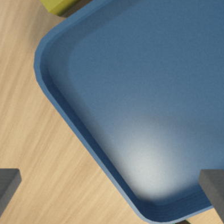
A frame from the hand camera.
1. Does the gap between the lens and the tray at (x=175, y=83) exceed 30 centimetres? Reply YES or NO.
NO.
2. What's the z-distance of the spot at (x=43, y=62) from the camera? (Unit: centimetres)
14.7
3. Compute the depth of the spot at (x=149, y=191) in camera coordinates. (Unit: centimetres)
23.0
